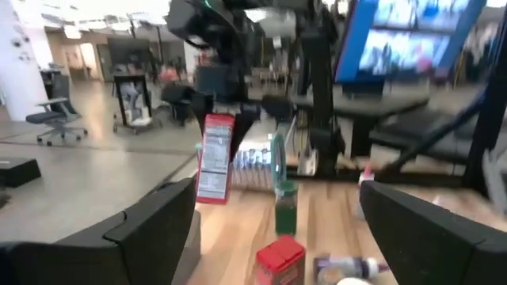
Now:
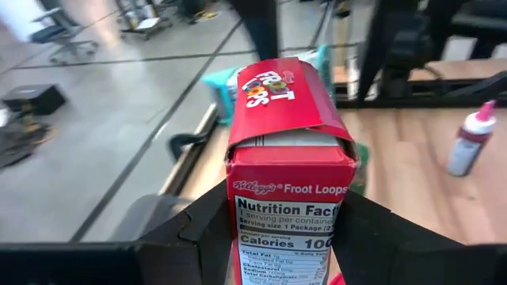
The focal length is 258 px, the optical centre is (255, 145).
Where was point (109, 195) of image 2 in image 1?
hidden
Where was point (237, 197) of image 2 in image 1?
moved
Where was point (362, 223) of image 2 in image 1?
on the gripper
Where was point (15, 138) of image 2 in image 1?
out of view
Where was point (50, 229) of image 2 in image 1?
out of view
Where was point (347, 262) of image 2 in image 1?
on the gripper
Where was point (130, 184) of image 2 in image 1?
hidden
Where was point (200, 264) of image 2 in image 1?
on the gripper
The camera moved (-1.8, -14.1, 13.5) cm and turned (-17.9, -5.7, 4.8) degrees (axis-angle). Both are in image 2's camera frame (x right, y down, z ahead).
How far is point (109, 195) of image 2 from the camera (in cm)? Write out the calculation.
In image 1: hidden, so can't triangulate
Depth: about 163.4 cm
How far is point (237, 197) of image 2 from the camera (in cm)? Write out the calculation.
In image 1: it moved, so can't triangulate
Depth: about 8.1 cm
